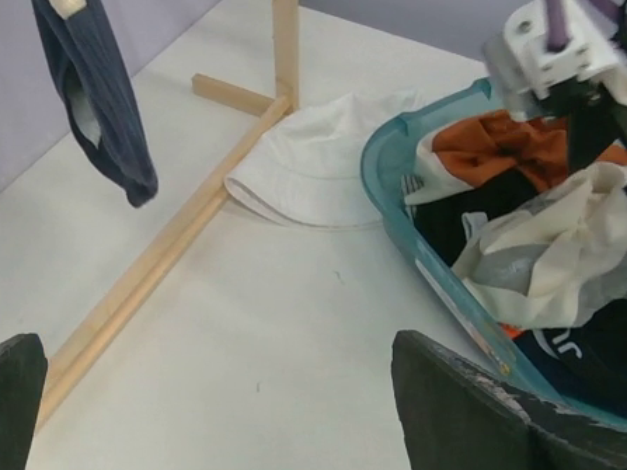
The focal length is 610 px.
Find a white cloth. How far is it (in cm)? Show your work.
Location: (295, 183)
Edges: (320, 106), (329, 228)
Apparent size = sqrt((329 - 320)^2 + (228 - 106)^2) = 122 px
Actual size ≈ 13.5 cm
Depth = focal length * actual size / apparent size = 610 * 13.5 / 122 = 67.5 cm
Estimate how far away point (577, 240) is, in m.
0.452
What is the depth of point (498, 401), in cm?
9.6
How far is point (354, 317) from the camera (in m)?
0.563
